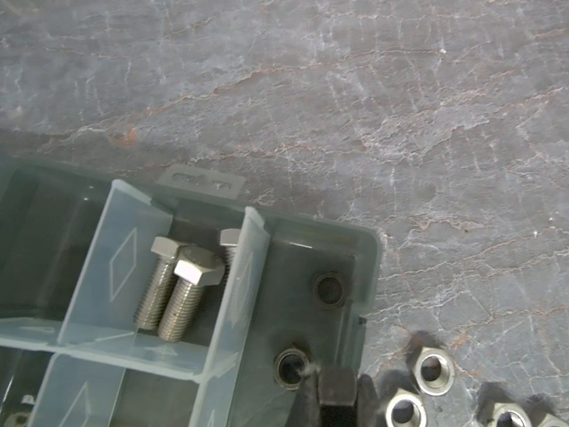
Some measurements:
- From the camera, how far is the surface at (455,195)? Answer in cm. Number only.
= 19
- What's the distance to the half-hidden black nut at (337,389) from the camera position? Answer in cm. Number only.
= 8
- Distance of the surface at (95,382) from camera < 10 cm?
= no
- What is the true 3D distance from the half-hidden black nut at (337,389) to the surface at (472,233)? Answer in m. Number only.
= 0.15
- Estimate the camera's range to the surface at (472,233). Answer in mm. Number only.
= 177
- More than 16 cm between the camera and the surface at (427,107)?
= yes
